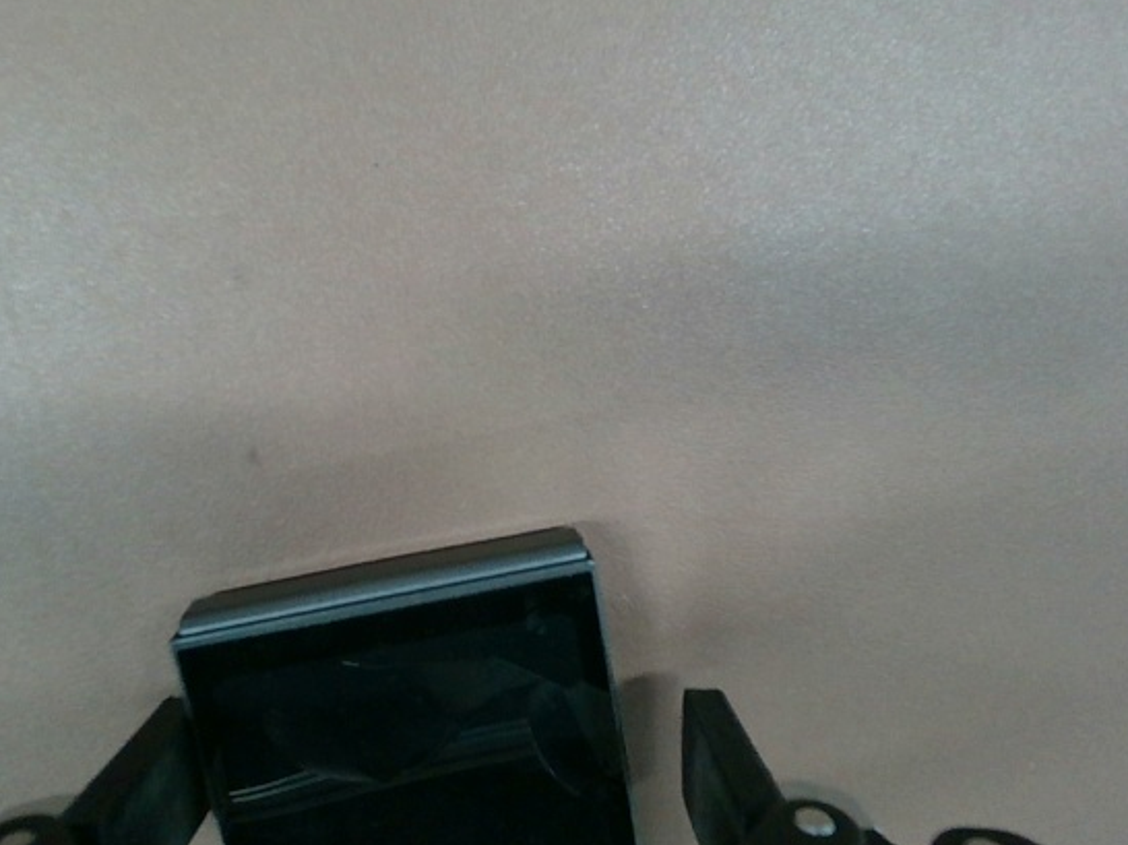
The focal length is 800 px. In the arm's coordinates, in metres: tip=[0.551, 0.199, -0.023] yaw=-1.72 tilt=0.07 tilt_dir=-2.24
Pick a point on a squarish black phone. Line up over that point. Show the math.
Squarish black phone: at (412, 728)
Where the gripper would land: (450, 708)
Offset right in the picture ~ -0.007 m
Offset up in the picture ~ 0.010 m (as if seen from straight overhead; perspective puts the point's pixel below the landing spot)
Picture right, in the arm's axes = (cos(yaw), sin(yaw)) = (cos(-1.72), sin(-1.72)) = (-0.149, -0.989)
Picture up, in the arm's axes = (-sin(yaw), cos(yaw)) = (0.989, -0.149)
Move = offset right * picture right + offset up * picture up = -0.007 * (-0.149, -0.989) + 0.010 * (0.989, -0.149) = (0.011, 0.005) m
Goal = tip + move = (0.551, 0.199) + (0.011, 0.005) = (0.562, 0.204) m
Distance to move = sqrt(0.011**2 + 0.005**2) = 0.012 m
Lined up before the move (within 0.02 m)? 0.012 < 0.02, so yes
